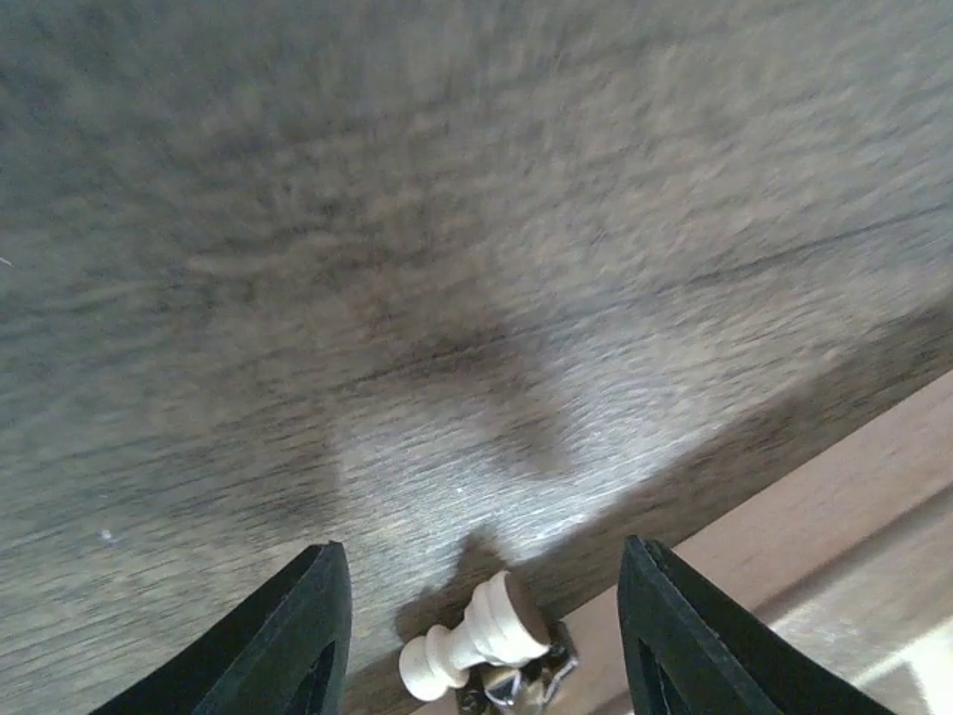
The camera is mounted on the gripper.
**How far is the small cream pawn from where the fingertips are? I need it in cm. Number only.**
1.5

